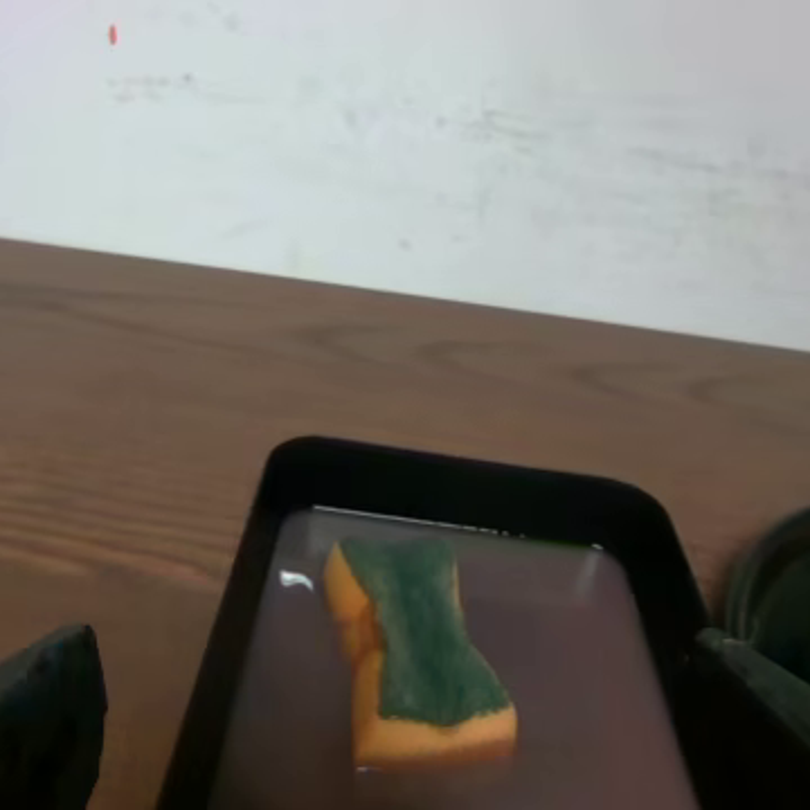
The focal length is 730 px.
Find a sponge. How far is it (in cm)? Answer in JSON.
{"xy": [435, 712], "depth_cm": 24.6}
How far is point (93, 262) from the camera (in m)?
0.581
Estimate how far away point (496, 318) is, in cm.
59.7
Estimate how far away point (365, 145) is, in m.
0.545
